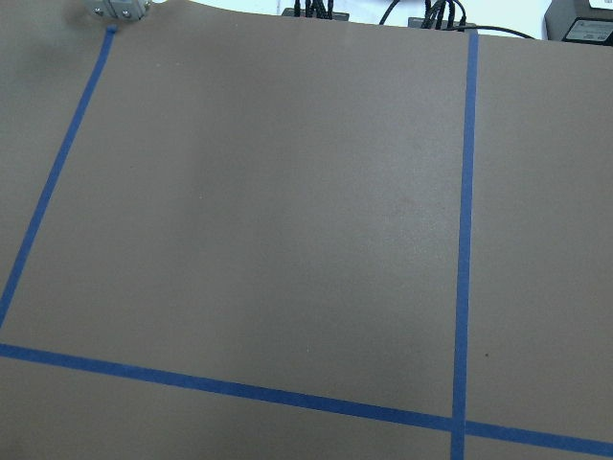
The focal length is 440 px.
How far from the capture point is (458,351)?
363 millimetres

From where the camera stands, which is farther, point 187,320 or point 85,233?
point 85,233

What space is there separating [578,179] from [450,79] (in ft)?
0.53

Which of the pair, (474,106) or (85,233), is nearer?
(85,233)

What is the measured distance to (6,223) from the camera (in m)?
0.42

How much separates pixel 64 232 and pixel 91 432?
0.18 meters

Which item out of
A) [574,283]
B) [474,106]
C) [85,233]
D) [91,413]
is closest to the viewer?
[91,413]

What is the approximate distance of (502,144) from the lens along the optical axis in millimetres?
435

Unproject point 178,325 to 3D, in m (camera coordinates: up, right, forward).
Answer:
(-0.083, -0.110, 0.378)

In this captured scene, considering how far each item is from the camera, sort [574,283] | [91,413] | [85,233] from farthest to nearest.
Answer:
1. [85,233]
2. [574,283]
3. [91,413]

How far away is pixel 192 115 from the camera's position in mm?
458

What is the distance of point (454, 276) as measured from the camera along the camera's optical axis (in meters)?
0.39

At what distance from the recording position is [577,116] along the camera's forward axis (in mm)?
444

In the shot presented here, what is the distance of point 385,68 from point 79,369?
411mm

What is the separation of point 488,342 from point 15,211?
0.45 meters

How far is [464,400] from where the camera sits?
350 mm

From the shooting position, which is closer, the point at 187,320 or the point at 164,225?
the point at 187,320

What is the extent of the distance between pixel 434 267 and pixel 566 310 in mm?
114

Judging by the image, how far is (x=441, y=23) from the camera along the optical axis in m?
0.57

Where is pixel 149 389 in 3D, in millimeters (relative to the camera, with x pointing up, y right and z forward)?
(-131, -127, 359)

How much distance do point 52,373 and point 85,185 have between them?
0.17 meters

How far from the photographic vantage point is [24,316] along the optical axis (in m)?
0.38

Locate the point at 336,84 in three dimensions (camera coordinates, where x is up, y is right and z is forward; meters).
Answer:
(0.152, 0.032, 0.467)
